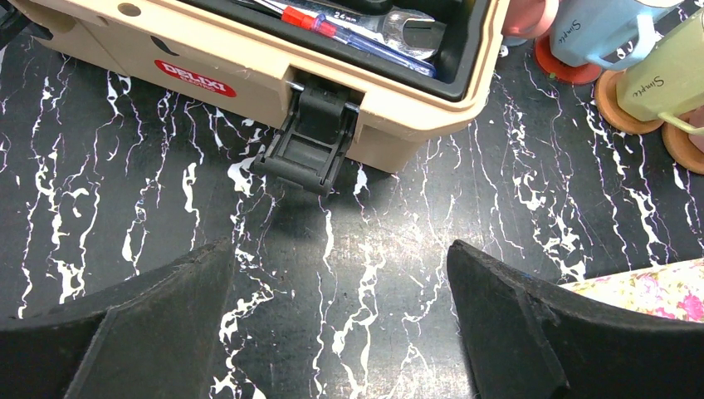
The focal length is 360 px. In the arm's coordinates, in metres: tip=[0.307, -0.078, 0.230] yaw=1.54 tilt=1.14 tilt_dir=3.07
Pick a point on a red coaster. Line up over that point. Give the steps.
Red coaster: pixel (580, 75)
Spot straight below the gripper: (324, 276)
Offset right in the picture ≈ 0.306 m
Offset up in the picture ≈ 0.238 m
Picture right, in the arm's axes = (cos(yaw), sin(yaw)) = (cos(1.54), sin(1.54)) = (0.031, 1.000)
Picture up, in the arm's axes = (-sin(yaw), cos(yaw)) = (-1.000, 0.031)
Move = offset right × picture right + offset up × picture up = 0.306 × (0.031, 1.000) + 0.238 × (-1.000, 0.031) = (-0.229, 0.313) m
Target = tip + move = (0.307, -0.078) + (-0.229, 0.313) = (0.078, 0.235) m
Length of the move = √((-0.229)² + 0.313²) = 0.388 m
Already lined up (within 0.02 m)? 0.388 ≥ 0.02, so no
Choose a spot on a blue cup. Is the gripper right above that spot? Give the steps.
Blue cup: pixel (597, 24)
Spot straight below the gripper: (324, 276)
Offset right in the picture ≈ 0.270 m
Offset up in the picture ≈ 0.244 m
Picture right, in the arm's axes = (cos(yaw), sin(yaw)) = (cos(1.54), sin(1.54)) = (0.031, 1.000)
Picture up, in the arm's axes = (-sin(yaw), cos(yaw)) = (-1.000, 0.031)
Move = offset right × picture right + offset up × picture up = 0.270 × (0.031, 1.000) + 0.244 × (-1.000, 0.031) = (-0.236, 0.278) m
Target = tip + move = (0.307, -0.078) + (-0.236, 0.278) = (0.071, 0.200) m
Length of the move = √((-0.236)² + 0.278²) = 0.365 m
Lined up (within 0.02 m)? 0.365 ≥ 0.02, so no
